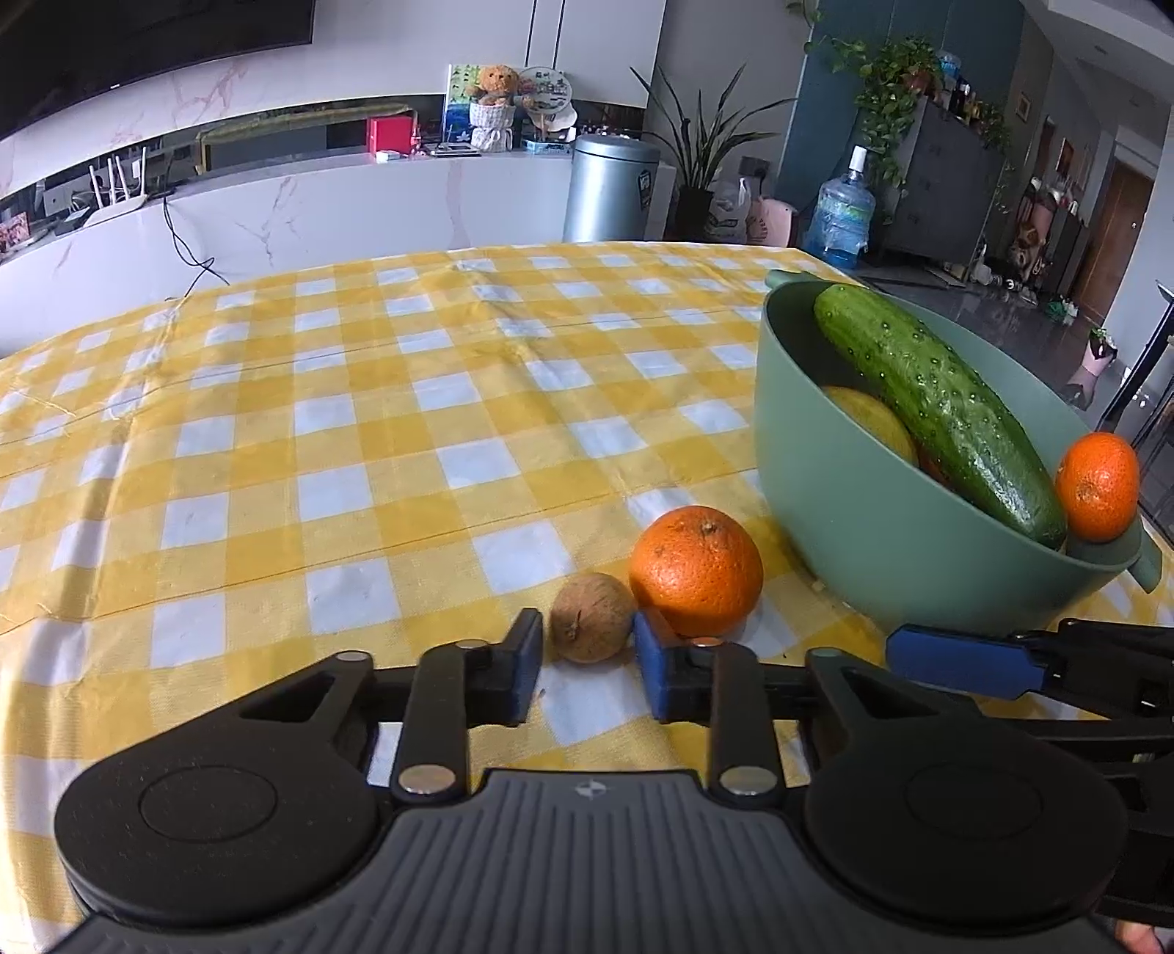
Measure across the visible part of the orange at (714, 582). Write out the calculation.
Real span ≈ 4.3 cm
Opposite edges: (645, 531), (752, 610)
Span in the image = √((752 − 645)² + (610 − 531)²) = 133 px
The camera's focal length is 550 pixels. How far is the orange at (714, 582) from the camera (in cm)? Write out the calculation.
Depth = focal length × real span ÷ span in the image = 550 × 4.3 ÷ 133 = 17.8 cm
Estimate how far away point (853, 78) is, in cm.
178.1
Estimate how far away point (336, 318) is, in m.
0.311
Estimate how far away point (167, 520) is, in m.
0.177
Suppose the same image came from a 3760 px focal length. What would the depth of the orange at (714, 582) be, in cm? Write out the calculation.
Depth = focal length × real span ÷ span in the image = 3760 × 4.3 ÷ 133 = 121.6 cm
